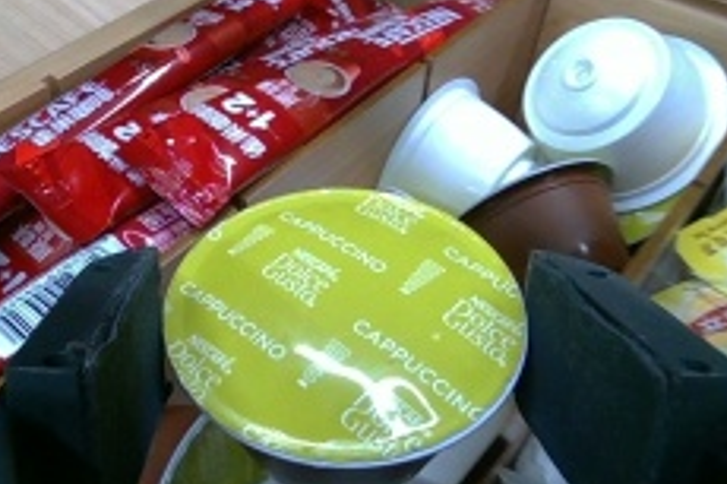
Input: Estimate the camera's range to the lid at (346,305). [cm] Return JSON.
Output: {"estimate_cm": 8.7}
Input: how wide the lid at (346,305) is (cm)? Return JSON.
Output: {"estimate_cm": 4.5}
